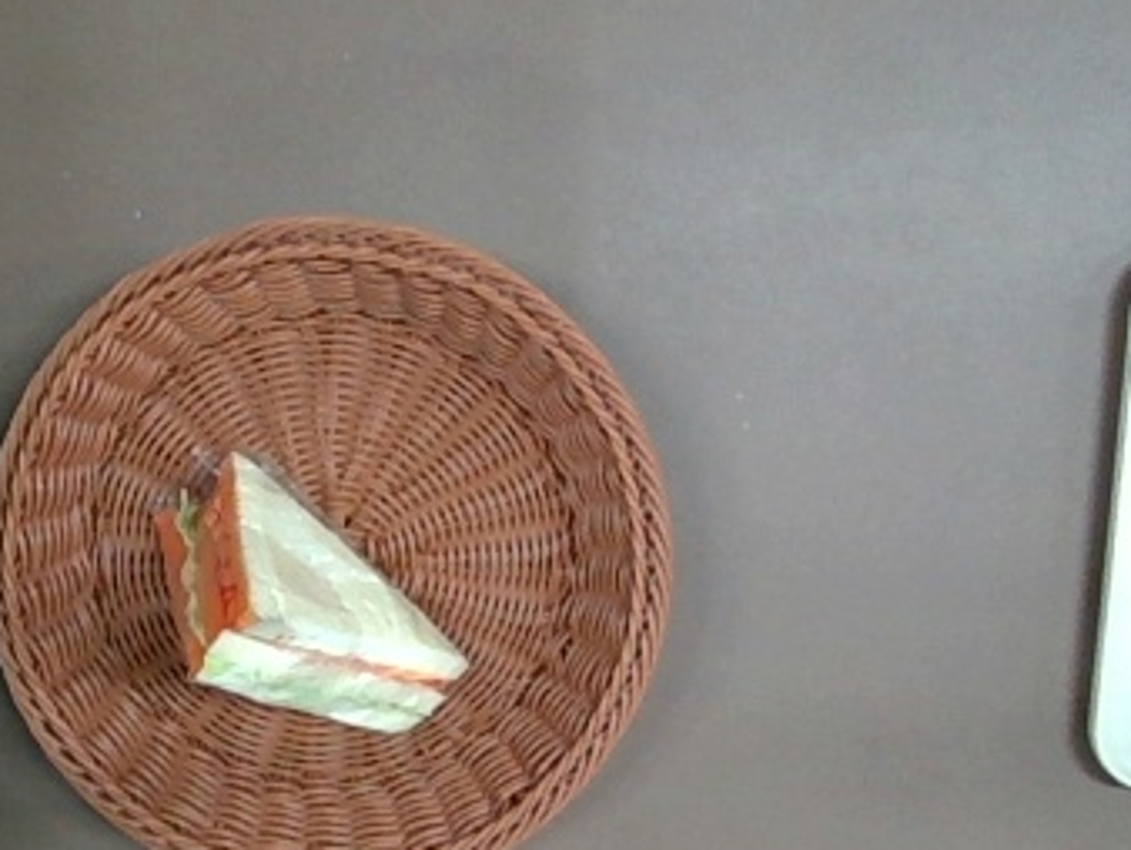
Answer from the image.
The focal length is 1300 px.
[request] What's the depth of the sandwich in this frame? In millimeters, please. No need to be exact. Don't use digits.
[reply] five hundred two millimetres
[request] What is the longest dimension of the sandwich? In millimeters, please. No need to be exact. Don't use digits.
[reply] one hundred forty millimetres
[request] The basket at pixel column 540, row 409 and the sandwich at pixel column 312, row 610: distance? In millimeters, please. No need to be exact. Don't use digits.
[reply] one hundred forty-seven millimetres
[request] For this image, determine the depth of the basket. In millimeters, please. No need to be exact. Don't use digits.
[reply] five hundred seventy-three millimetres
